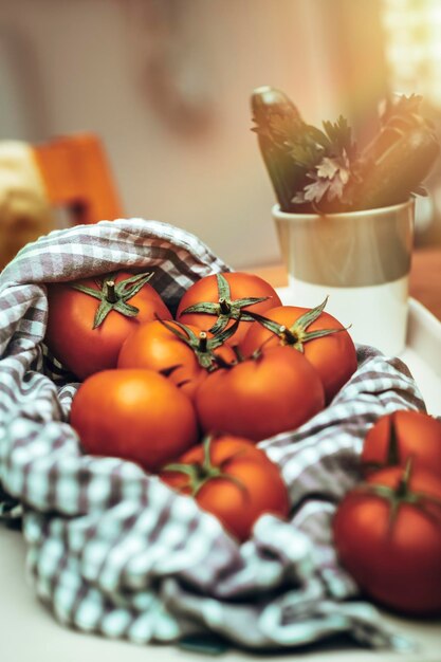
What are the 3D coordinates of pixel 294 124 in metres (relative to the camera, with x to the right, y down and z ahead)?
(0.06, -0.17, 0.59)

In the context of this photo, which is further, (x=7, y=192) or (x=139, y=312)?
(x=7, y=192)

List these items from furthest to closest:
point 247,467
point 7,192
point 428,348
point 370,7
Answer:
point 370,7 > point 7,192 > point 428,348 > point 247,467

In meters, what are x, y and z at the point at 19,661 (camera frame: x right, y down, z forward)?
(-0.08, 0.14, 0.30)

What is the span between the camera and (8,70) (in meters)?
1.83

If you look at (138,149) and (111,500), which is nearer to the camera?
(111,500)

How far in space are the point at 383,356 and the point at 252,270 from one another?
546 millimetres

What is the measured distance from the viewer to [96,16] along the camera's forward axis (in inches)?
71.0

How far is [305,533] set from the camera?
32 cm

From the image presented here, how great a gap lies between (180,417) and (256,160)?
168 centimetres

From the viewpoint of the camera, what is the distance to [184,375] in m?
0.40

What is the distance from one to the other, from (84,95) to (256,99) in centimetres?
135

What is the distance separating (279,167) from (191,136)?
138cm

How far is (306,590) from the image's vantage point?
30 centimetres

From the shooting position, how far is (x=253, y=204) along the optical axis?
1.97m

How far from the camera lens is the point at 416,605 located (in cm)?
29

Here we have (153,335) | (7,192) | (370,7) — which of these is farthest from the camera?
(370,7)

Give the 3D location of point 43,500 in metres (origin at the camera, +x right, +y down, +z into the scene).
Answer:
(-0.08, 0.08, 0.34)

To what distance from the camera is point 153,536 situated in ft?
1.04

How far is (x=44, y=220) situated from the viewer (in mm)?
1097

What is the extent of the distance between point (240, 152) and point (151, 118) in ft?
0.84

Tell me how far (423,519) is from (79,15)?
1.80 metres

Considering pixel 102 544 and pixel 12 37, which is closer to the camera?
pixel 102 544
